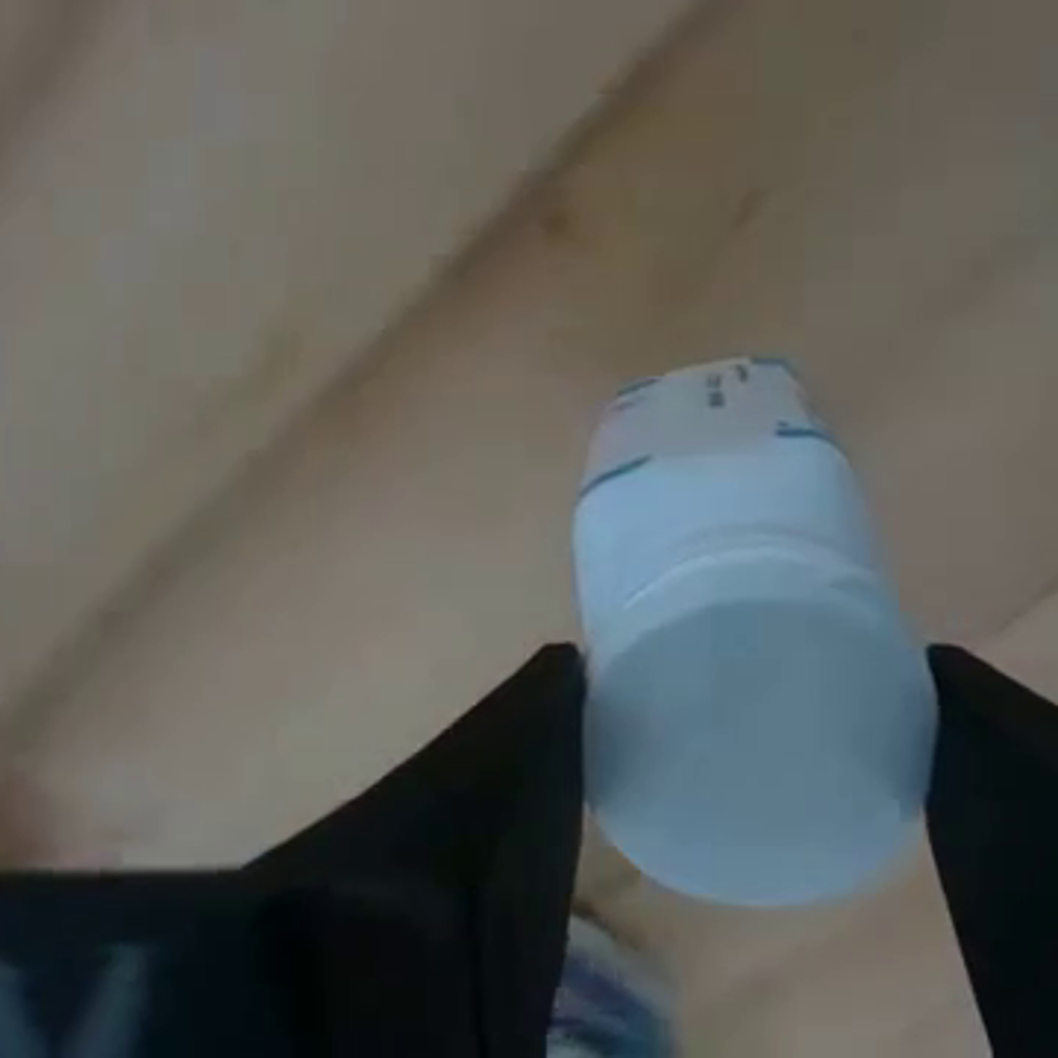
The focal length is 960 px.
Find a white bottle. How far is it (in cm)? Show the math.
Pixel: (759, 677)
Edges: (585, 640), (908, 624)
Size in the image = √((908 − 585)² + (640 − 624)²) = 323 px
True size ≈ 3.4 cm
Depth = focal length × true size ÷ size in the image = 960 × 3.4 ÷ 323 = 10.1 cm
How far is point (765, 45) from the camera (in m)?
0.17
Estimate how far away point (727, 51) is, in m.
0.17
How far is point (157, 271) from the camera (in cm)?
18.3
